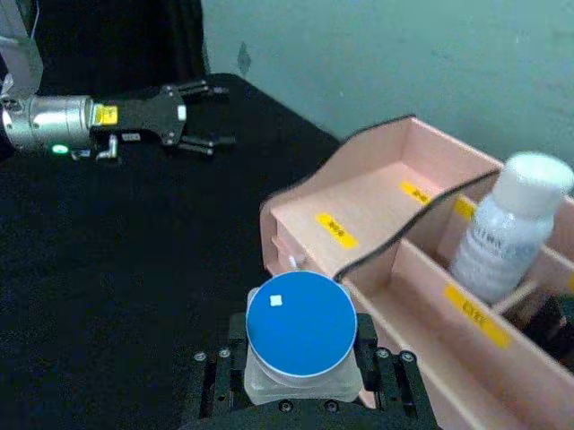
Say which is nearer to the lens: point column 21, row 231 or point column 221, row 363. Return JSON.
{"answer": "point column 221, row 363"}

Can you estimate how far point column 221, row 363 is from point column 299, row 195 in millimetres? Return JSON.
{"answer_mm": 235}

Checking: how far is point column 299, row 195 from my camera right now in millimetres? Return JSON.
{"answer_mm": 352}

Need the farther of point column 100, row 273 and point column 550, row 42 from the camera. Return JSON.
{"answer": "point column 100, row 273"}

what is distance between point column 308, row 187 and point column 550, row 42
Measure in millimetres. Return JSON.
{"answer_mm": 252}

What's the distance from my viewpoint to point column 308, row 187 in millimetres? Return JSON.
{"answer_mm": 353}

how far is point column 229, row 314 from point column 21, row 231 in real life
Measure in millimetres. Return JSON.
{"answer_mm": 302}

